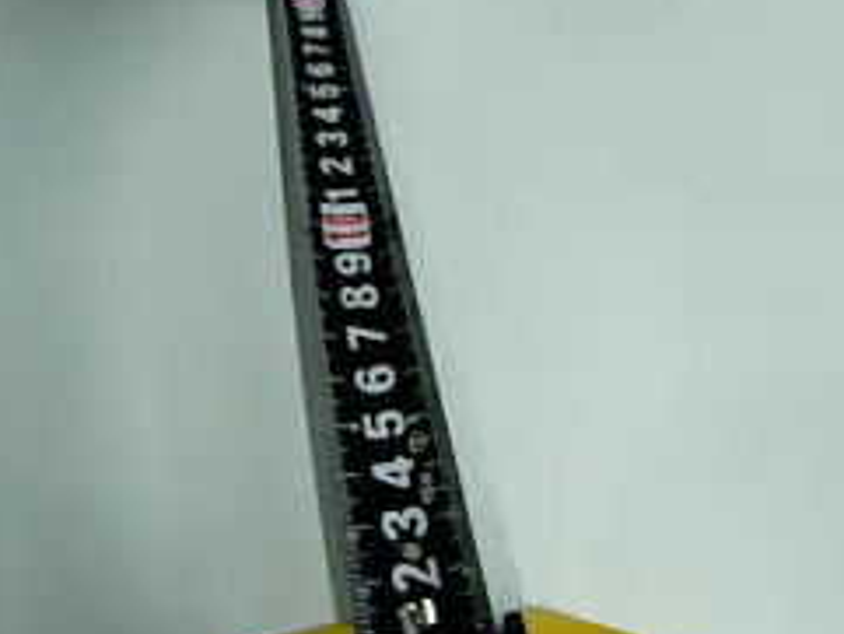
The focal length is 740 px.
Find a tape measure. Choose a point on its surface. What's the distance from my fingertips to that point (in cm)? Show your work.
Where the fingertips would meet: pixel (461, 591), depth ≈ 12.5 cm
Tape measure: pixel (397, 516), depth ≈ 12.9 cm
Forward = object depth - fingertip depth = 12.9 - 12.5 = 0.4 cm
Right of the fingertips ≈ -1.2 cm
Down from the fingertips ≈ -1.4 cm
Total distance = sqrt(forward^2 + right^2 + down^2) = sqrt(0.4^2 + (-1.2)^2 + (-1.4)^2) = 1.9 cm
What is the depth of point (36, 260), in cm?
18.7
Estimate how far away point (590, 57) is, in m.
0.219
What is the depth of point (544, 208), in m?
0.185
